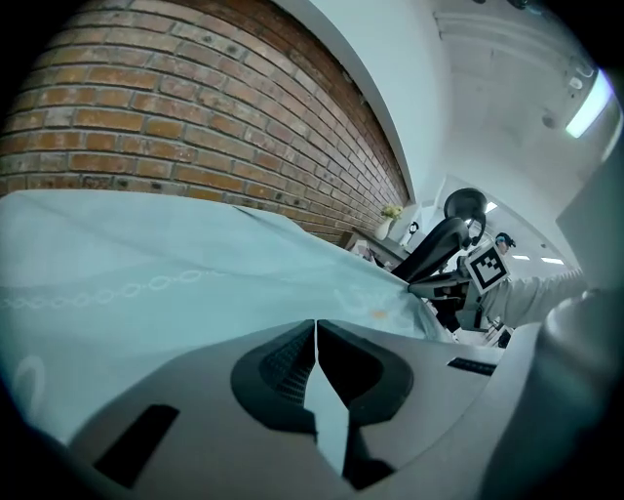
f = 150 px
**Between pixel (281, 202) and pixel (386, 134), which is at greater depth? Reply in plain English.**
Pixel (386, 134), I'd say.

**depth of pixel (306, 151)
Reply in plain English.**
About 0.568 meters from the camera.

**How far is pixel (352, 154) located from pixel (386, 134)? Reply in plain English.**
I get 0.317 meters.

